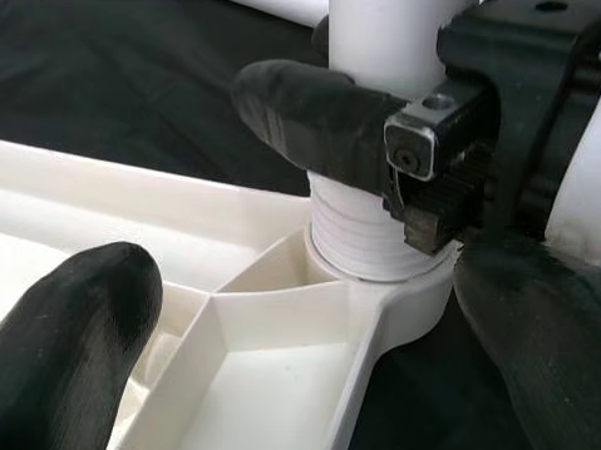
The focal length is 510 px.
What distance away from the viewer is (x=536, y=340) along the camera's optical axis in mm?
79

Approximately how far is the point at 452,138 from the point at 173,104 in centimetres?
28.3

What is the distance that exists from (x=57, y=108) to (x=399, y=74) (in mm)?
312

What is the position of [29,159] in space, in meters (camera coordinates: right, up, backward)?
(-0.140, 0.034, -0.254)

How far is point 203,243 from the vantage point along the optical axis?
0.24 m

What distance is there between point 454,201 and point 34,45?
0.43m

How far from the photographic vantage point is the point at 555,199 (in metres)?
0.10

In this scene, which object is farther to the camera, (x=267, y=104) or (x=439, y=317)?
(x=439, y=317)

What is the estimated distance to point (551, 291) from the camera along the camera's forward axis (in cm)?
7.4

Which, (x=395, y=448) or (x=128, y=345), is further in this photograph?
(x=395, y=448)

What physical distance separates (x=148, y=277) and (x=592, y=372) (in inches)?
2.75

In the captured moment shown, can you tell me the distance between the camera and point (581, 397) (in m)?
0.07

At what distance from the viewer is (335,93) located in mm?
124

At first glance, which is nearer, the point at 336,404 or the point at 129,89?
the point at 336,404

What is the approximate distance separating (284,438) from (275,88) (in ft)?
0.36

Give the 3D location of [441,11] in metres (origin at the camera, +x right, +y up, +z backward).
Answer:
(0.031, 0.048, -0.116)

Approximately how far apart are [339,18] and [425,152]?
50 millimetres

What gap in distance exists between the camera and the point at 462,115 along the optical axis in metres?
0.10

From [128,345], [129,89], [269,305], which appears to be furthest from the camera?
[129,89]

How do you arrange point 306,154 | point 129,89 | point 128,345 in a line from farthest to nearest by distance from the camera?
point 129,89 → point 306,154 → point 128,345

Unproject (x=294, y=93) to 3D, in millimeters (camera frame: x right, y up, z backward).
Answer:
(-2, 34, -130)

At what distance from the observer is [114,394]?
77mm

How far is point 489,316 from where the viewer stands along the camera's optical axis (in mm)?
92
